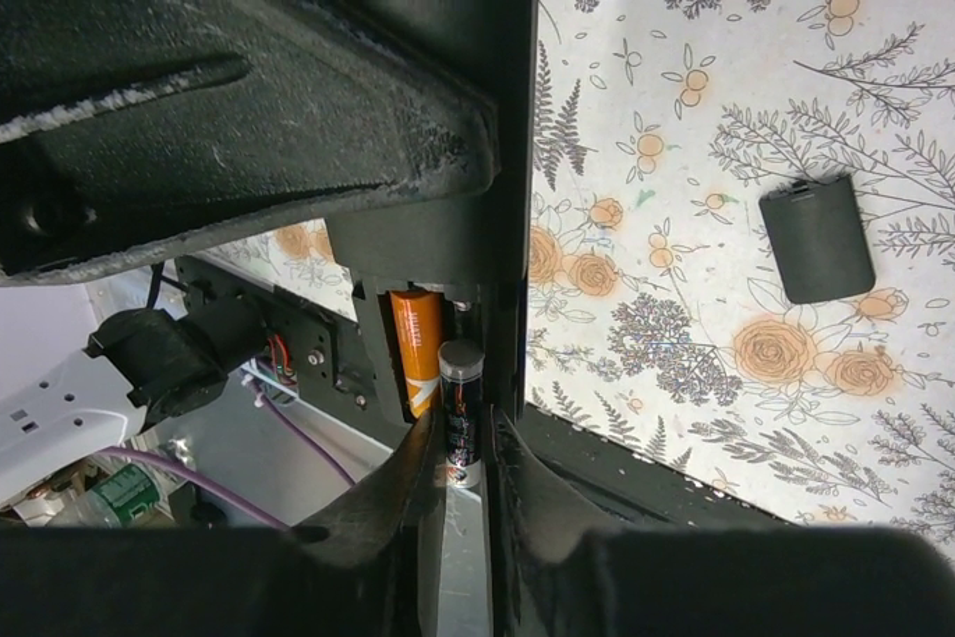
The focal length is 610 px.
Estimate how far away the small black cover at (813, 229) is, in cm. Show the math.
Actual size ≈ 5.9 cm
Endpoints: (802, 183), (832, 299)
Size in pixels = √((832 − 802)² + (299 − 183)²) = 120 px
Depth = focal length × actual size / size in pixels = 610 × 5.9 / 120 = 30.0 cm
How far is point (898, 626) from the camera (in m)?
0.030
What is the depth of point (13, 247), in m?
0.094
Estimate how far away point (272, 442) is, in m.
0.668
